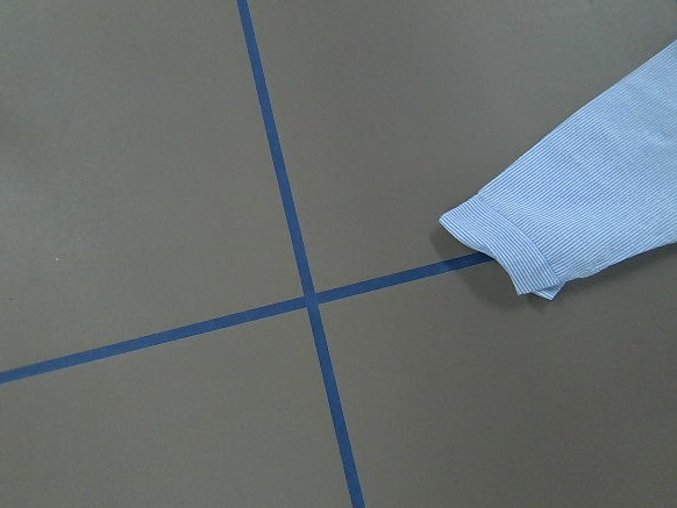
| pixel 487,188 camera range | 474 millimeters. |
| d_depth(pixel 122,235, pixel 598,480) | 69 millimeters. |
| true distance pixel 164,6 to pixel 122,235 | 234 millimeters. |
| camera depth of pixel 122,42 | 533 millimeters. |
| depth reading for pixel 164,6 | 537 millimeters. |
